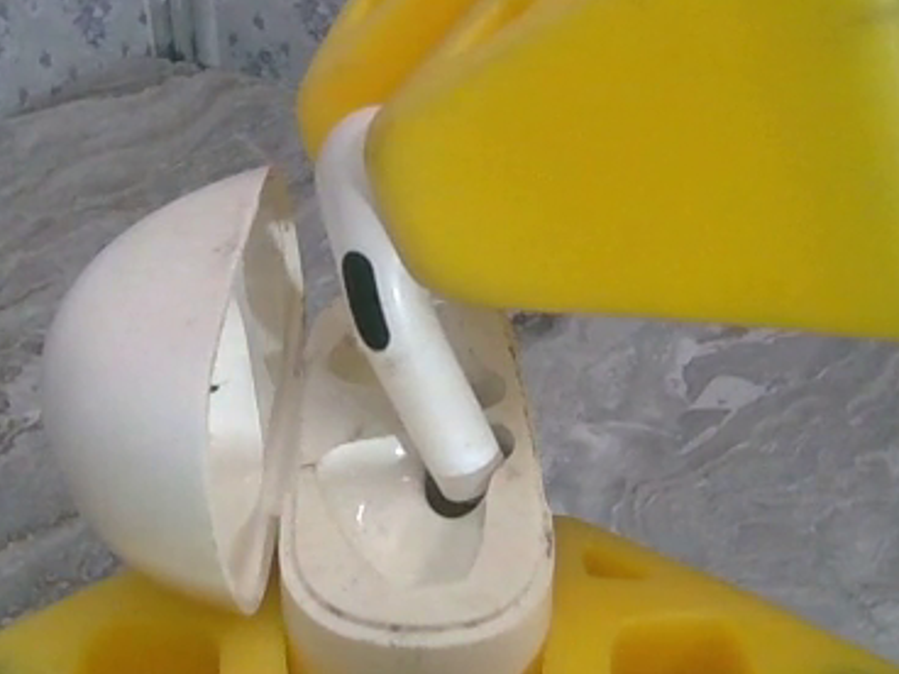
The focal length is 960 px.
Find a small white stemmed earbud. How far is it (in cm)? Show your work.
Pixel: (404, 340)
Opposite edges: (333, 131), (471, 507)
Size in pixels = sqrt((471 - 333)^2 + (507 - 131)^2) = 401 px
True size: about 3.1 cm
Distance = focal length * true size / size in pixels = 960 * 3.1 / 401 = 7.4 cm
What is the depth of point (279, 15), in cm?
80.5
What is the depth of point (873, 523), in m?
0.347
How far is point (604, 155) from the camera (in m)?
0.061
